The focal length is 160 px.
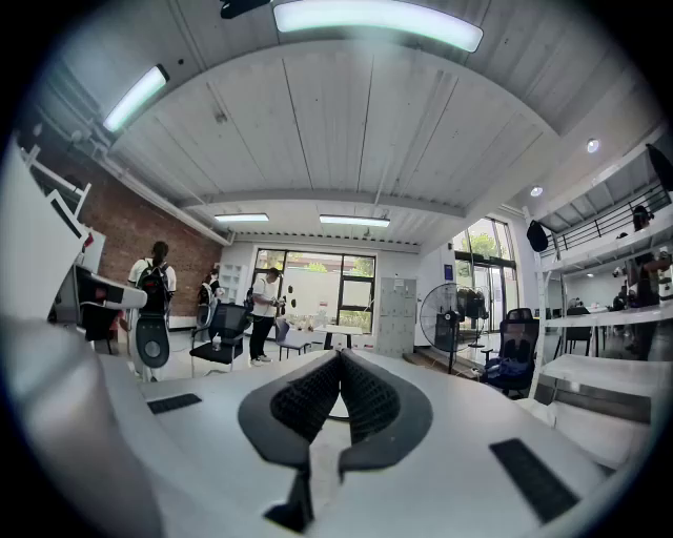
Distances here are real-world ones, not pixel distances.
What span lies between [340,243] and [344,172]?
327.0cm

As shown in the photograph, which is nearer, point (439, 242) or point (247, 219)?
point (247, 219)

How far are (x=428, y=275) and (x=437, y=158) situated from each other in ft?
15.699

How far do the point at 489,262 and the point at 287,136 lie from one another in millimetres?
9898

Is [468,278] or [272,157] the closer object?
[272,157]

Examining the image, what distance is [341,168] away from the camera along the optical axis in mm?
2818

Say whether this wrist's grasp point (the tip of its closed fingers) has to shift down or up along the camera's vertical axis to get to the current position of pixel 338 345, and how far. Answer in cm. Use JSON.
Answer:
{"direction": "down", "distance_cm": 245.4}

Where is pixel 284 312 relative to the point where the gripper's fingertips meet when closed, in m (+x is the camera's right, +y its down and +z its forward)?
(-2.312, 1.602, 5.917)

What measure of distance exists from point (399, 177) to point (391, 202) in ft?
2.109

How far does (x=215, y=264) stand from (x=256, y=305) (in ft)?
13.233

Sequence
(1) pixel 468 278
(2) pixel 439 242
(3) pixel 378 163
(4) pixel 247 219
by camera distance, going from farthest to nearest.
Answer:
(1) pixel 468 278 > (2) pixel 439 242 > (4) pixel 247 219 > (3) pixel 378 163

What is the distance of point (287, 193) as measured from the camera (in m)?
3.441

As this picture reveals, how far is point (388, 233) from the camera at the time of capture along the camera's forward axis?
549.9 centimetres

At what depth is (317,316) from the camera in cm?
532.9

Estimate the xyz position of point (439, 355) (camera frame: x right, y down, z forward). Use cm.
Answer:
(285.3, 253.9, 406.0)

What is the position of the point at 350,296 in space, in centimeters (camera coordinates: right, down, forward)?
(29.4, 103.8, 630.8)

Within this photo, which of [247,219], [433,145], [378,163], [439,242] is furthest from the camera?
[439,242]

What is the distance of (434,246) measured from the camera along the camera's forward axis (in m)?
5.215

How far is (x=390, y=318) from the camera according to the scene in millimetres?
5113

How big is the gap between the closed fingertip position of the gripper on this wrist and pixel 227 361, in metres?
2.812

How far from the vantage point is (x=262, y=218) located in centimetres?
384.0

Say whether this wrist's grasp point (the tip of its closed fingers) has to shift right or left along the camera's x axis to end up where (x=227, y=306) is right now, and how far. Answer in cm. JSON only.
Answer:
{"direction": "left", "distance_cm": 225.6}

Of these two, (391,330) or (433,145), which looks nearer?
(433,145)

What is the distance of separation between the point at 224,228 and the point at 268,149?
472.6cm

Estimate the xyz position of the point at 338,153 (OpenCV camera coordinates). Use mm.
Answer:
(-93, -2065, 2472)

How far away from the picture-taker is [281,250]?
257.61 inches

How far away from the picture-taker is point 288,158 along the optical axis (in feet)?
8.422
